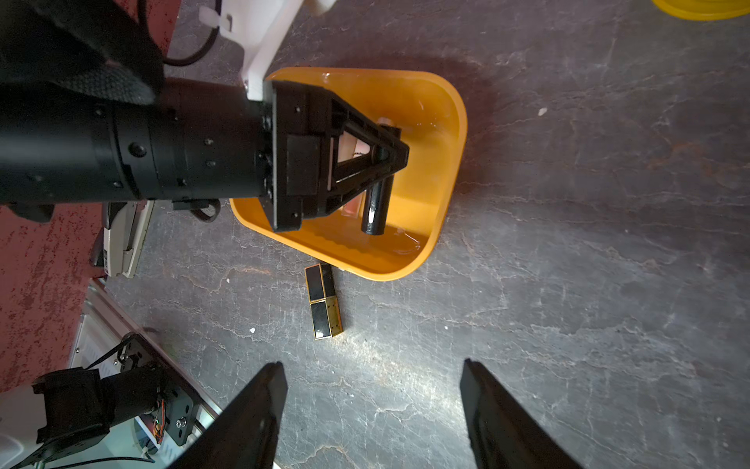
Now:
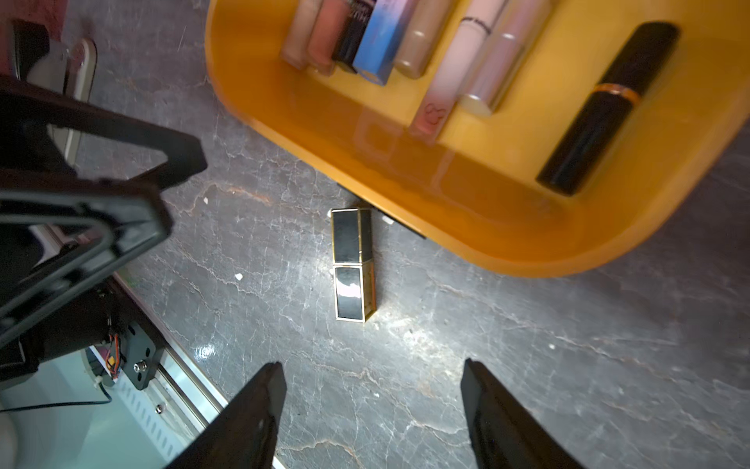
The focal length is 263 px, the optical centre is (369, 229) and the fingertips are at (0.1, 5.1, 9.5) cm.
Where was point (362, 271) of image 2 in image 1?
[327, 303]
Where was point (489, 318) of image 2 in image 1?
[409, 318]
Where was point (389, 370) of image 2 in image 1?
[357, 373]
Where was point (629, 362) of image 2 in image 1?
[488, 326]
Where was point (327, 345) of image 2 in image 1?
[315, 366]
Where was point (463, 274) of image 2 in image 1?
[389, 293]
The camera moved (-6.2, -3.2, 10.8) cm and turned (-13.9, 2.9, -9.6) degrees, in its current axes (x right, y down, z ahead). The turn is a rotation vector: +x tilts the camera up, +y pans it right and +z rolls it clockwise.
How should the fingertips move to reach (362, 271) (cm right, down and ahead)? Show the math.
In image 1: (327, 303)
Lens distortion: small
With the camera's turn undone = (327, 303) rotated by (13.9, -2.9, 9.6) degrees = (309, 229)
Shift in x = 309 - 362 = -53 px
Pixels from centre = 309 - 369 = -60 px
Depth = (focal length · move right - pixels from centre · move ahead) / shift = (263 · (-6.2) - (-60) · 10.8) / (-53) = (-1630.6 - (-648)) / (-53) = -982.6 / (-53) = 18.5 cm
Right of the camera ≈ -0.5 cm
Down from the camera ≈ 2.7 cm
Offset = (right, down, depth) - fingertips = (-0.5, 2.7, 18.5) - (0.1, 5.1, 9.5) = (-0.6, -2.4, 9.0) cm
Would closing now pinch that exact spot? no
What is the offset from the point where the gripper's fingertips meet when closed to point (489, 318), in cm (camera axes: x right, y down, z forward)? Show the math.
In image 1: (409, 318)
Lens distortion: small
With the camera's turn undone = (409, 318) rotated by (13.9, -2.9, 9.6) degrees = (384, 255)
Shift in x = 384 - 489 = -105 px
Pixels from centre = 384 - 369 = 15 px
Depth = (focal length · move right - pixels from centre · move ahead) / shift = (263 · (-6.2) - 15 · 10.8) / (-105) = (-1630.6 - 162) / (-105) = -1792.6 / (-105) = 17.1 cm
Right of the camera ≈ 7.7 cm
Down from the camera ≈ 5.4 cm
Offset = (right, down, depth) - fingertips = (7.7, 5.4, 17.1) - (0.1, 5.1, 9.5) = (7.6, 0.3, 7.6) cm
Would closing now pinch that exact spot? no
